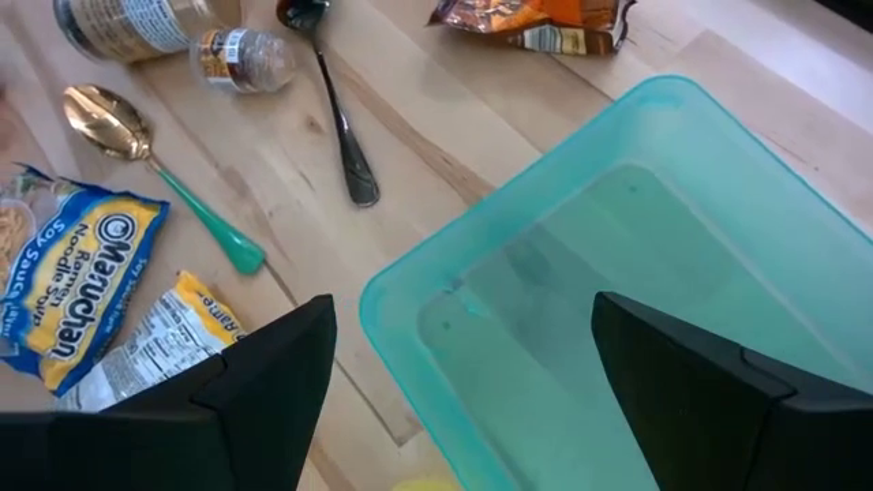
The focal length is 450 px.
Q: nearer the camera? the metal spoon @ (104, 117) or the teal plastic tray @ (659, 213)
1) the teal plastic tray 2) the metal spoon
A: 1)
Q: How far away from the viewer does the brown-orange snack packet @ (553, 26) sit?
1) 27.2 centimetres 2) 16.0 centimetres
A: 1)
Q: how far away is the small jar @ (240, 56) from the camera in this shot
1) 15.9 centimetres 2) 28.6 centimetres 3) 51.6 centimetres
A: 2)
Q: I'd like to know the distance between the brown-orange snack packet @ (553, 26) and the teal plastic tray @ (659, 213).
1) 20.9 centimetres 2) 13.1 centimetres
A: 2)
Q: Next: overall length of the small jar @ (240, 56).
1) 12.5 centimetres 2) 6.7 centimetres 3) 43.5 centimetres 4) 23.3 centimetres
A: 2)
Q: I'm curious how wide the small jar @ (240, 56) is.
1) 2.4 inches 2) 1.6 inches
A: 2)
